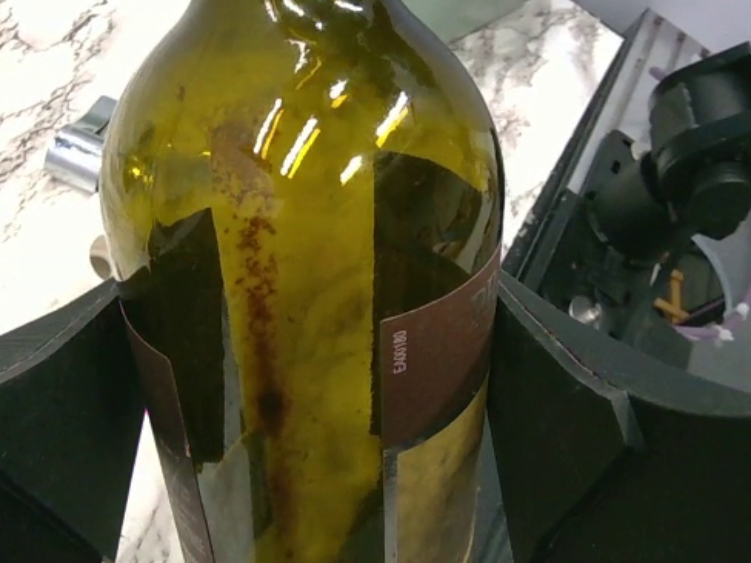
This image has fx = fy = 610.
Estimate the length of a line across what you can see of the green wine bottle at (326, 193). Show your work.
Actual size ≈ 6.6 cm
Opposite edges: (102, 193), (502, 193)
Size in pixels = 502 - 102 = 400 px
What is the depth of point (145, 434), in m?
0.27
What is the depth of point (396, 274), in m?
0.09
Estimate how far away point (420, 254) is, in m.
0.09
